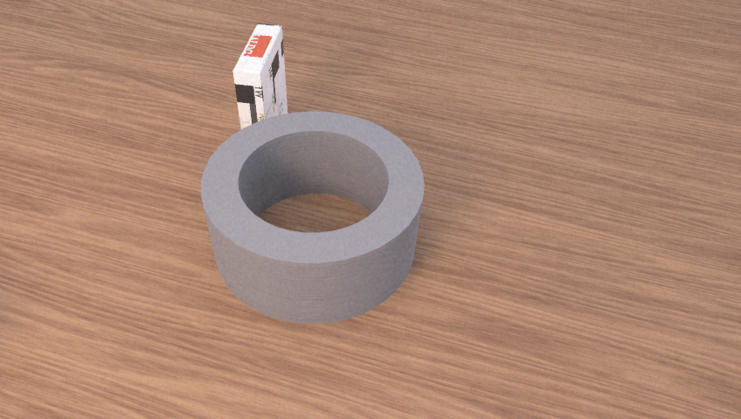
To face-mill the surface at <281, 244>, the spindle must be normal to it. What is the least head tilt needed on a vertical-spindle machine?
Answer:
0°
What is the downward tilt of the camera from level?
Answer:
46°
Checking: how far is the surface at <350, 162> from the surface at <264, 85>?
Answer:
66 millimeters
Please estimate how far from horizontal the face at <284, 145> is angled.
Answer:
90°
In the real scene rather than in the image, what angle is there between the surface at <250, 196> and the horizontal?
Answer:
90°
